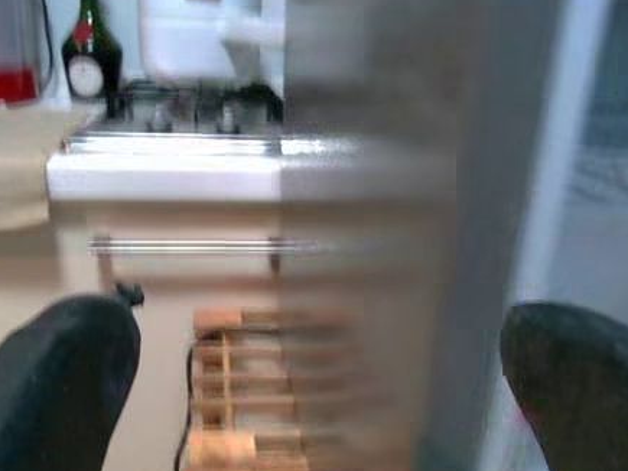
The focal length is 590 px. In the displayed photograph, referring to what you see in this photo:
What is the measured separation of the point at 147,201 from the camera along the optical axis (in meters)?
0.58

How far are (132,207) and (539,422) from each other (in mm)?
540

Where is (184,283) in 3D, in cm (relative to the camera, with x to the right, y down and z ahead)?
(-14.1, 5.2, 62.2)

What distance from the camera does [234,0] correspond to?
2.684ft

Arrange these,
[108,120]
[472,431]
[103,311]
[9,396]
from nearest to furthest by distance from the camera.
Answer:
1. [9,396]
2. [103,311]
3. [472,431]
4. [108,120]

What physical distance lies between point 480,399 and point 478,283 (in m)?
0.04

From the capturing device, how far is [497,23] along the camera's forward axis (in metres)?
0.16

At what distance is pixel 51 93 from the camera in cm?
100.5

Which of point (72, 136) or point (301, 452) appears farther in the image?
point (72, 136)

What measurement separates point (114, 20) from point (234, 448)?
0.84 meters

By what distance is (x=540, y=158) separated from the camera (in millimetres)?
163

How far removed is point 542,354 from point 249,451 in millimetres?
381

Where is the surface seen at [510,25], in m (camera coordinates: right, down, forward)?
(0.050, -0.053, 0.154)

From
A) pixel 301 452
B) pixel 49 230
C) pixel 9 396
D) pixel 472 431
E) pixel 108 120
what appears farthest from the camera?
pixel 108 120

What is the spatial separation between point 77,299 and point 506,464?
0.17m

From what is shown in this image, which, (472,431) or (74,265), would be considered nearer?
(472,431)

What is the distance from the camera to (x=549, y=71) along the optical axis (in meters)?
0.15

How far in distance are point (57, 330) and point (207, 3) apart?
0.81m

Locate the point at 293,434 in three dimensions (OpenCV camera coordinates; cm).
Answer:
(-1.7, 15.7, 45.6)

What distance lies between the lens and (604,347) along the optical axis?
3.05 inches

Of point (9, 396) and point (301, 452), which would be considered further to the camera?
point (301, 452)

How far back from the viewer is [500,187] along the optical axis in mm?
167

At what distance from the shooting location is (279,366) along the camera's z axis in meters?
0.57
